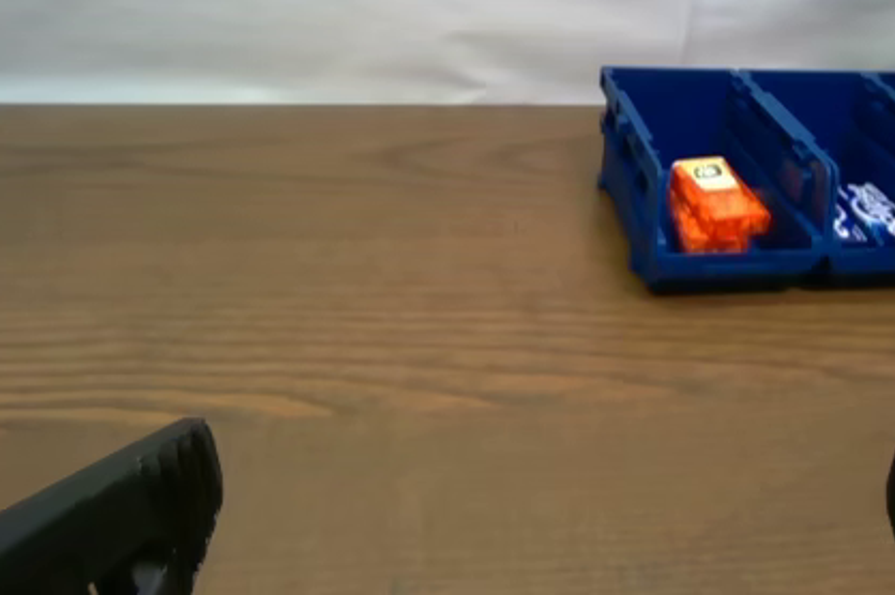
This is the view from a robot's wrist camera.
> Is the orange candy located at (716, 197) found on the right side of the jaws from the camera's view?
Yep
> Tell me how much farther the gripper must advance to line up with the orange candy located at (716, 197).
Approx. 30.0 cm
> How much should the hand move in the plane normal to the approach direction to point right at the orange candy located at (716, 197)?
Right by 8.3 cm / down by 9.9 cm
